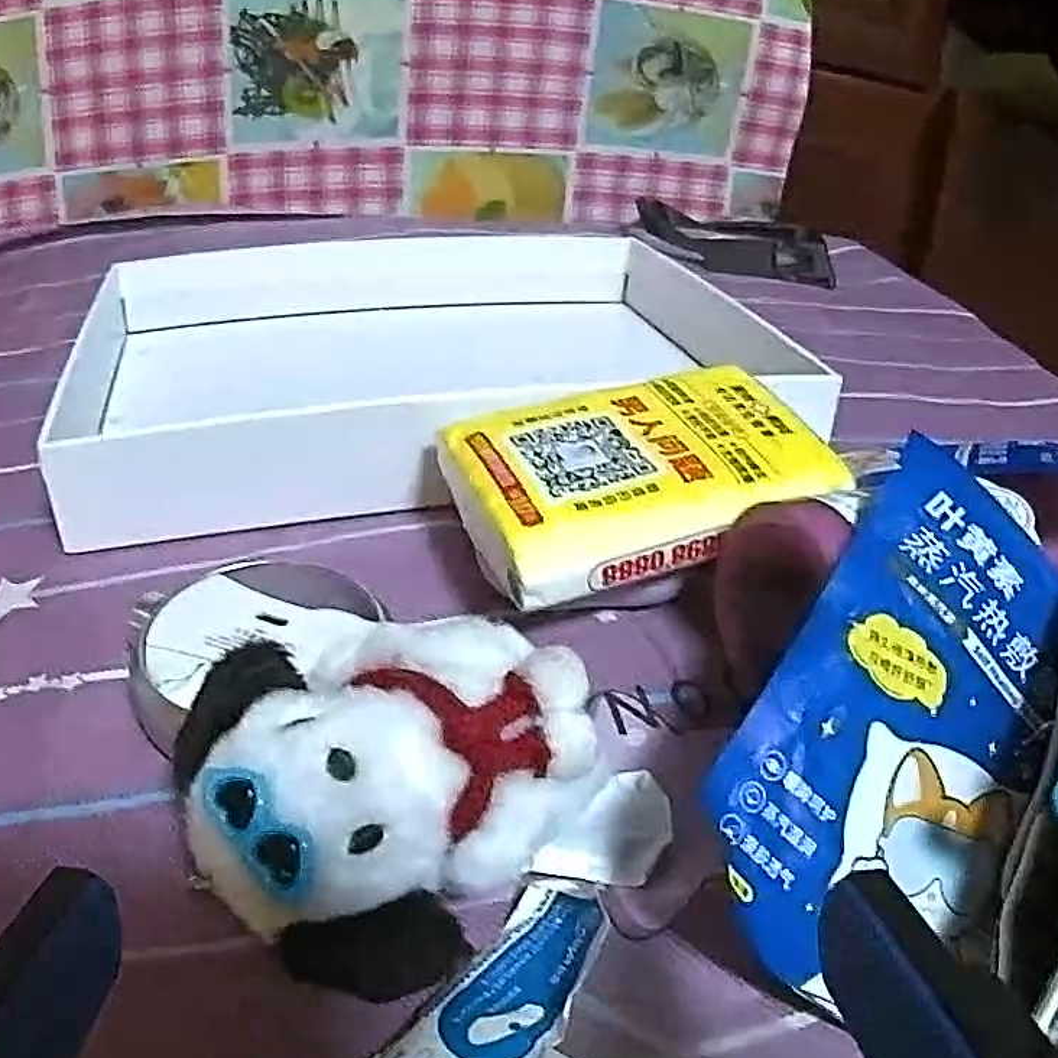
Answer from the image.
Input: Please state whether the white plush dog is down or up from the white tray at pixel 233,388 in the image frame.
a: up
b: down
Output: b
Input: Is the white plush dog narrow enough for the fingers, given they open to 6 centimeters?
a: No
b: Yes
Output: a
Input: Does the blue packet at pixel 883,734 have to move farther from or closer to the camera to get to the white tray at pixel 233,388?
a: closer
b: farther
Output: b
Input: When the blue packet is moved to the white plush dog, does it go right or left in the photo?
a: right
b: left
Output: b
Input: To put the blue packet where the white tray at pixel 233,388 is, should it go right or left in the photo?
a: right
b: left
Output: b
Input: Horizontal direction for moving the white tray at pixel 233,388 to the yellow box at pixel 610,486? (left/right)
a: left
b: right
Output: b
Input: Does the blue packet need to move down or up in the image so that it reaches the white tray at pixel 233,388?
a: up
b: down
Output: a
